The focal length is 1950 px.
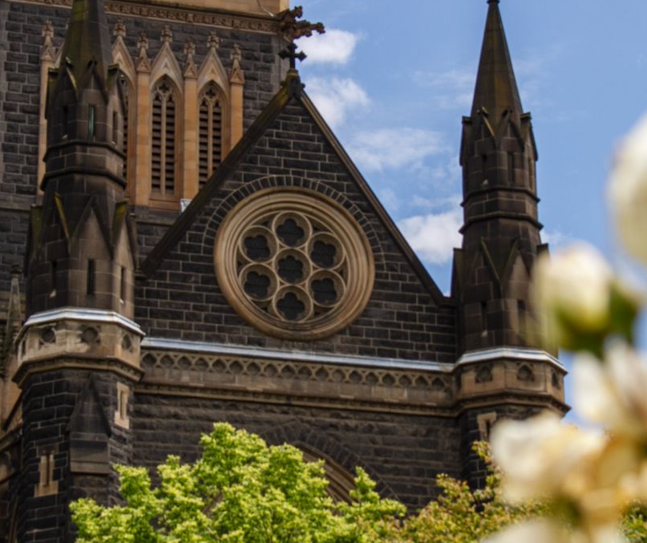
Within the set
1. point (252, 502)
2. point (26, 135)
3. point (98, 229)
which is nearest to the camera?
point (252, 502)

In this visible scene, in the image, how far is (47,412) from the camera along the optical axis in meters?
30.1

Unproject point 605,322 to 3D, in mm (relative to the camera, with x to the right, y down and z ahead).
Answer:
(411, 73, 2832)

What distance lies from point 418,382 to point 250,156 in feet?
16.0

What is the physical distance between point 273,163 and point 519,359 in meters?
5.47

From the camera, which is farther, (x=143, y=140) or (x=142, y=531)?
(x=143, y=140)

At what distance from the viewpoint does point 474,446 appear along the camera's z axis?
2880cm

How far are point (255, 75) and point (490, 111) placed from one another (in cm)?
1556

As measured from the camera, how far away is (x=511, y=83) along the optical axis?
34.8 m

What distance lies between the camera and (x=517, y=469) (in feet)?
10.1

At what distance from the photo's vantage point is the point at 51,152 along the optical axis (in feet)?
106

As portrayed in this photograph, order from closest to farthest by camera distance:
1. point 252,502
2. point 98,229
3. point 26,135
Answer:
point 252,502, point 98,229, point 26,135

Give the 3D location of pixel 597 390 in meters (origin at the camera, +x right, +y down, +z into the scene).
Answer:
(0.42, 0.18, 2.96)

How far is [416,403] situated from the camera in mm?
32500

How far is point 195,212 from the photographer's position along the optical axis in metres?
32.7

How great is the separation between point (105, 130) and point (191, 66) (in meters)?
16.3

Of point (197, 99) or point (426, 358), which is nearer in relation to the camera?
point (426, 358)

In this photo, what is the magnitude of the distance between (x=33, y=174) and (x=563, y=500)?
44.4 m

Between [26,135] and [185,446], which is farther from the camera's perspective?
[26,135]

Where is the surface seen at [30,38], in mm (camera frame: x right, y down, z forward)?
(-7144, -5676, 47762)

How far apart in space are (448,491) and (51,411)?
7176 millimetres

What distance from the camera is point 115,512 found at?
26.4m

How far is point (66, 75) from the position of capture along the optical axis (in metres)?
32.7
